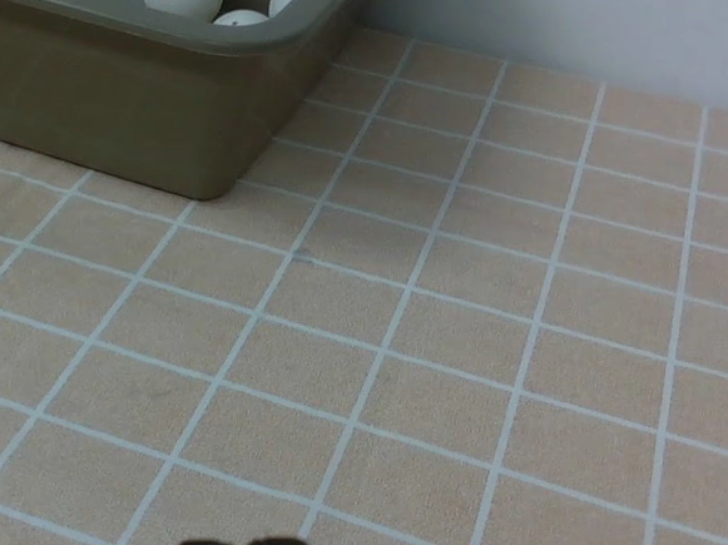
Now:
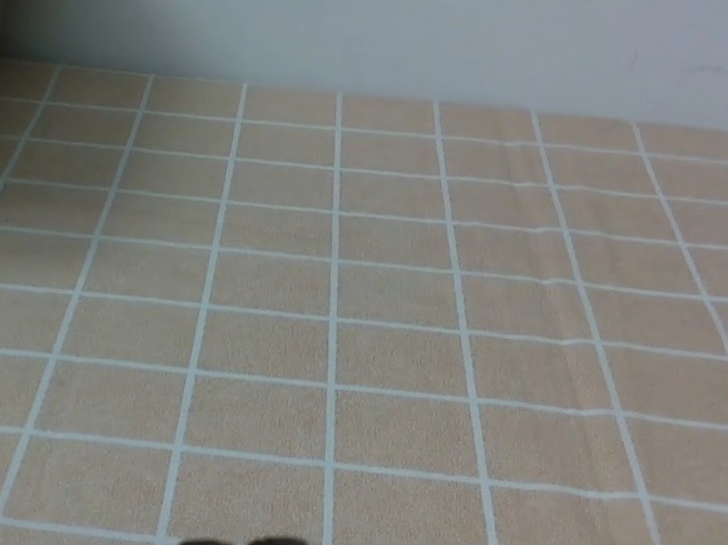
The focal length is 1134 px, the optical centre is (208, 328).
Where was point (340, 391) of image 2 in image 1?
[670, 441]
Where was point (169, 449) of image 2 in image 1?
[487, 468]
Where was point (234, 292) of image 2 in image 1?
[569, 313]
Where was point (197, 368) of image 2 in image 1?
[522, 389]
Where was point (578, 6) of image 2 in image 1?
out of view
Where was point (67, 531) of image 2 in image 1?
[382, 532]
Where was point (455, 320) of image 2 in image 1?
out of view
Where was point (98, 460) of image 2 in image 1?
[417, 466]
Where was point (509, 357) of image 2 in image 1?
out of view
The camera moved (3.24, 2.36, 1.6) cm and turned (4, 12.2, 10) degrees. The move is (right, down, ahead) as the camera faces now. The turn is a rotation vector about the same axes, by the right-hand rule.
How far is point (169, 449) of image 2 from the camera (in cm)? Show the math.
In image 1: (487, 468)
Lens distortion: small
Without the rotation = (487, 468) rotated by (-4, -12.2, -10) degrees = (269, 514)
Parallax in x = 269 − 169 = 100 px
Pixels from centre = 269 − 208 = 61 px
Depth = (focal length × move right − pixels from centre × move ahead) / parallax = (1134 × 3.24 − 61 × 1.6) / 100 = (3674.16 − 97.6) / 100 = 3576.56 / 100 = 35.8 cm
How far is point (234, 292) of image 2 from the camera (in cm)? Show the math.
In image 1: (569, 313)
Lens distortion: small
Without the rotation = (569, 313) rotated by (-4, -12.2, -10) degrees = (317, 352)
Parallax in x = 317 − 234 = 83 px
Pixels from centre = 317 − 208 = 109 px
Depth = (focal length × move right − pixels from centre × move ahead) / parallax = (1134 × 3.24 − 109 × 1.6) / 83 = (3674.16 − 174.4) / 83 = 3499.76 / 83 = 42.2 cm
